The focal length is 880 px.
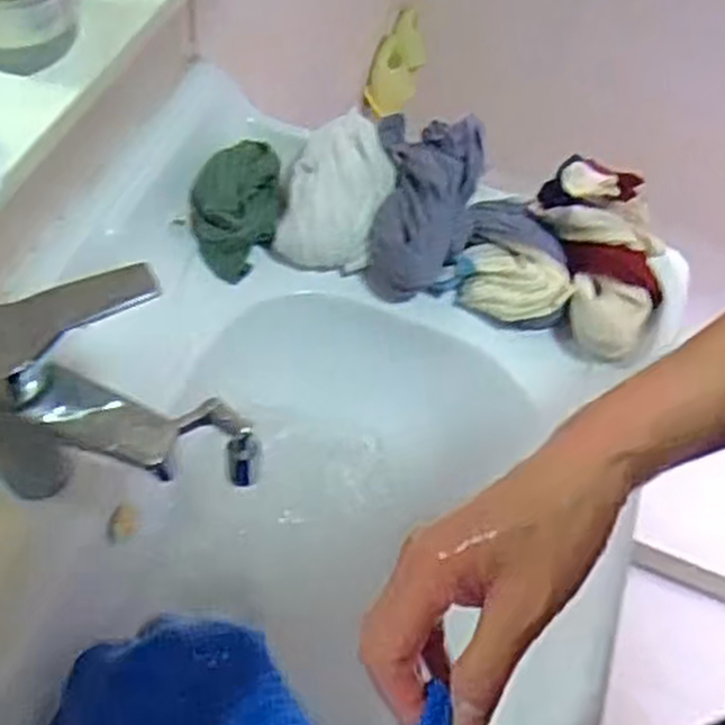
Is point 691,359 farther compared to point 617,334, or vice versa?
point 617,334

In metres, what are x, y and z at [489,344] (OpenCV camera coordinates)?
(0.110, -0.017, 0.799)

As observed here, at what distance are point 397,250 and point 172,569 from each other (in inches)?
12.89

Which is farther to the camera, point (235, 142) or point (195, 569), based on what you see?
point (235, 142)

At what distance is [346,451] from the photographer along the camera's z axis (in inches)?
31.52

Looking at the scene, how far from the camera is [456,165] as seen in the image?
2.573ft

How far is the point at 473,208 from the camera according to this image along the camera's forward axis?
0.780 metres

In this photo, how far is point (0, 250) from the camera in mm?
614

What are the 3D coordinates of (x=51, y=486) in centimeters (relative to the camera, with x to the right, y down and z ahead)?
(-22.9, 9.1, 62.9)

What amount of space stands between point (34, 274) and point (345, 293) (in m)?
0.276

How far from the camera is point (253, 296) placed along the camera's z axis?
2.518 feet

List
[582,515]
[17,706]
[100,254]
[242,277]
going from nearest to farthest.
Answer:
[582,515] → [17,706] → [100,254] → [242,277]

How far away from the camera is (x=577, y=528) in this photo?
37.4 cm

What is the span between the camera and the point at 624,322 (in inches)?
29.78

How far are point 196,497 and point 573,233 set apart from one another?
1.273ft

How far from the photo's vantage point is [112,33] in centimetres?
45.2

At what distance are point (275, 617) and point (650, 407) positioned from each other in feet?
1.426

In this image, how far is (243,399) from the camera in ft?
2.537

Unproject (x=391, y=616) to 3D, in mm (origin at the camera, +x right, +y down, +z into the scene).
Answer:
(11, 106, 381)

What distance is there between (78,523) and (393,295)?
33.2 cm

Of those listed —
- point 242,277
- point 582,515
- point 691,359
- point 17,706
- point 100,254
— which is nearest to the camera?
point 582,515

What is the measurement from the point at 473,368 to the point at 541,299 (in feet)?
0.309
